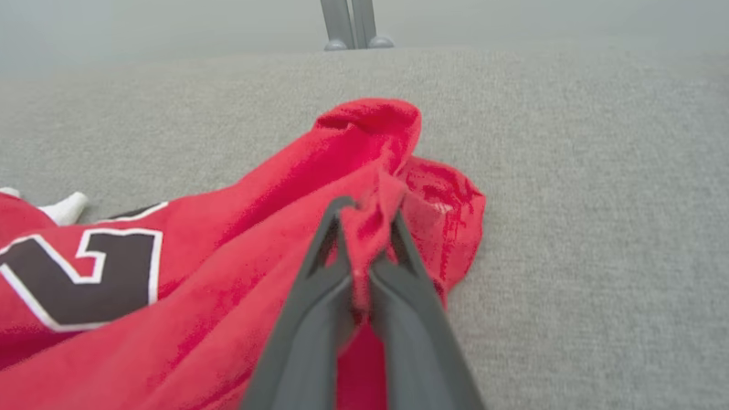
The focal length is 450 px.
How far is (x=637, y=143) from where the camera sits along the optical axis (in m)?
0.246

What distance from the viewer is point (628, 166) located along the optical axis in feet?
0.769

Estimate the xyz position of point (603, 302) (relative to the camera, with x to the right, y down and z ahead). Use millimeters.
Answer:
(95, 39, 185)

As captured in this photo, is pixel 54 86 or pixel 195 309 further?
pixel 54 86

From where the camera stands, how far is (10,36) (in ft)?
2.585

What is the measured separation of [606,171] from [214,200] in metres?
0.192

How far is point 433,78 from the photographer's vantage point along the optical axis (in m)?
0.322

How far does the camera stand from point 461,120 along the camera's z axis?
0.915 feet

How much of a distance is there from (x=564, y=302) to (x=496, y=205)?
2.24 inches

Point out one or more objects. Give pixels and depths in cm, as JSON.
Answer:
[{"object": "jersey", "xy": [34, 356], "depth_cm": 14.9}]

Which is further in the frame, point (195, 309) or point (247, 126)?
point (247, 126)

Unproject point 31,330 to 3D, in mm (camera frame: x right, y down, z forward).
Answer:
(-110, 42, 145)

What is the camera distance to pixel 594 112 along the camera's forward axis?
10.63 inches

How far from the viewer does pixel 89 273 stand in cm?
15.8

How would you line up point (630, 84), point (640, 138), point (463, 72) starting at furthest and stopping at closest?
point (463, 72)
point (630, 84)
point (640, 138)

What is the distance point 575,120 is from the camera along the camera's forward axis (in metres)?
0.266

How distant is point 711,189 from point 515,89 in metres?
0.126

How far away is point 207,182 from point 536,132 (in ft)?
0.637
